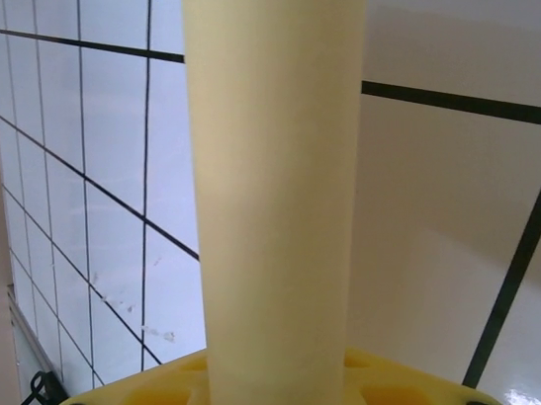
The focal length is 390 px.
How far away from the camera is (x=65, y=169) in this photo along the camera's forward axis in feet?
1.137

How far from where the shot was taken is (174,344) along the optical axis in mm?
249

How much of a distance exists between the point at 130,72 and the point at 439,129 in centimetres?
19.1

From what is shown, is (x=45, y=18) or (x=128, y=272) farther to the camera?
(x=45, y=18)

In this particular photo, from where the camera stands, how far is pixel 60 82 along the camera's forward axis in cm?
32.3

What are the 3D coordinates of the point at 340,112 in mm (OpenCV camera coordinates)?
(8, -11, 46)

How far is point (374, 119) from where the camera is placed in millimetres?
128

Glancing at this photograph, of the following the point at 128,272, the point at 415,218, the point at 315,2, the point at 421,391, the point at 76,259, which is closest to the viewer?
the point at 315,2

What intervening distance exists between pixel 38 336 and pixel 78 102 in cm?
40.6

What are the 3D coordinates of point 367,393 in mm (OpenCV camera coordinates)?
(17, 34, 67)

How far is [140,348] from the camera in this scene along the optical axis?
28.8 centimetres

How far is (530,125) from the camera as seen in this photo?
9.8cm

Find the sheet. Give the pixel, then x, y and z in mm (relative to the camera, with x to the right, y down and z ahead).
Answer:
[276,176], at (1, -3, 46)

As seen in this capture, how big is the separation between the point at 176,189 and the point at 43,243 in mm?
310

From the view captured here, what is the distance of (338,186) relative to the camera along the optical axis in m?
0.048

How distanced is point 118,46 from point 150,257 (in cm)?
13.4

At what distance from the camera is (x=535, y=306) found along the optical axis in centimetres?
10.2
